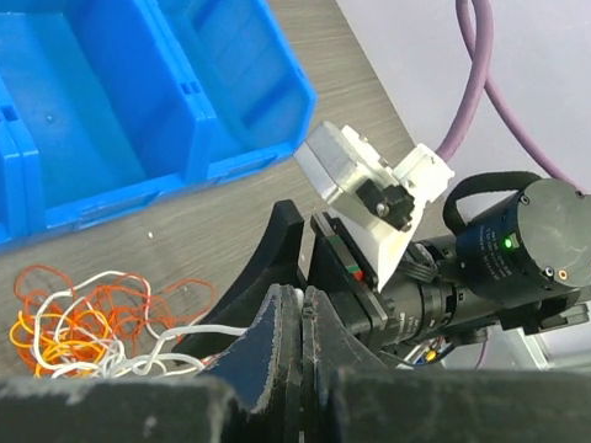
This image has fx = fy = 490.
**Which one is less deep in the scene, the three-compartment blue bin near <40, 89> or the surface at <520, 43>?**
The three-compartment blue bin near <40, 89>

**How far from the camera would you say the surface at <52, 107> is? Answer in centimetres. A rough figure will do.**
Approximately 45 centimetres

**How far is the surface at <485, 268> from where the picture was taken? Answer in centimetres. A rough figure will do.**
Approximately 25 centimetres

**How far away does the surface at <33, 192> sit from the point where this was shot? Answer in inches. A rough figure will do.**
Approximately 13 inches

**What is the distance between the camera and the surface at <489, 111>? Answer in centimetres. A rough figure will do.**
Approximately 77 centimetres

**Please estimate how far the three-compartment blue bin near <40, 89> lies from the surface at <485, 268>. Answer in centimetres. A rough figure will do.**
Approximately 42 centimetres

